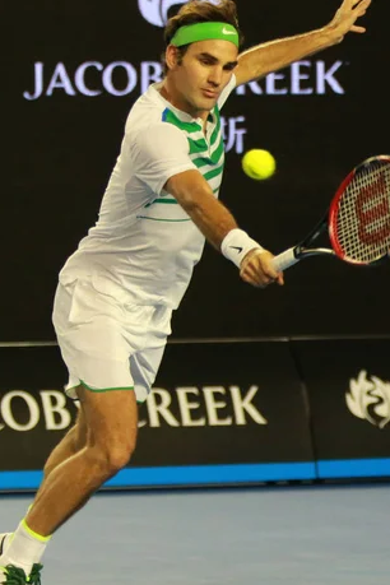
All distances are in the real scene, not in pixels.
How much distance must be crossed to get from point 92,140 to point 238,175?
2.31 ft

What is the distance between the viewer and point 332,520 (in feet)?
48.7

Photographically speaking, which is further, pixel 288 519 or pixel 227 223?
pixel 288 519

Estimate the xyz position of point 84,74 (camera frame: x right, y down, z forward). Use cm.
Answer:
(-50, -100, 1663)

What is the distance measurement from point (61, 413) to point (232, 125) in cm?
154

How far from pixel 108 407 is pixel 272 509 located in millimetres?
5365

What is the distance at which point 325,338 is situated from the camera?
1697cm

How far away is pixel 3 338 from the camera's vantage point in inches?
668

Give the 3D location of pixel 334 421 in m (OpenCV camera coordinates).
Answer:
(0.65, 0.60, 16.89)

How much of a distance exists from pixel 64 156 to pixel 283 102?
104 centimetres

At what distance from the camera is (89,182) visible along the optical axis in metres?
16.8

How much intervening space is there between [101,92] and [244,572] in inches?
181

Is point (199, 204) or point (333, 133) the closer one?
point (199, 204)

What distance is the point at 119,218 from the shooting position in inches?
415

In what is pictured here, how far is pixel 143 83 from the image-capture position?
54.7 ft

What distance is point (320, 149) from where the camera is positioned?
55.3 feet

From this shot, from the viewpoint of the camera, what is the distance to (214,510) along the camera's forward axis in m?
15.5

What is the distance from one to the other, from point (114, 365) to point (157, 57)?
254 inches

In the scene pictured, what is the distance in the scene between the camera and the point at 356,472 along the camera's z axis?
665 inches

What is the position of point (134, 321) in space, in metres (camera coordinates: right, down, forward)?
(-0.18, 0.09, 10.63)

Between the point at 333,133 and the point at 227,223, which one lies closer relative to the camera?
the point at 227,223
